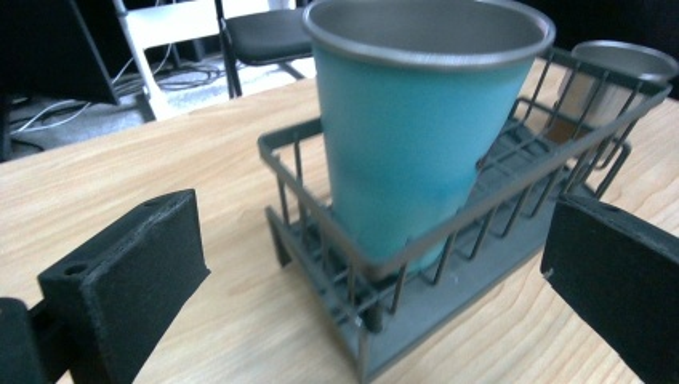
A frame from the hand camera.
* **lens-to-basket near x=385, y=272 distance:** 4.5 inches
* **dist the steel cup near x=609, y=103 to the basket near x=385, y=272:** 11.3 inches
* **point x=61, y=242 / point x=349, y=340 distance:** 8.8 inches
* **the steel cup near x=609, y=103 distance to camera:** 11.2 inches
* **farther from camera (point x=457, y=333 vs point x=529, y=223):** point x=529, y=223
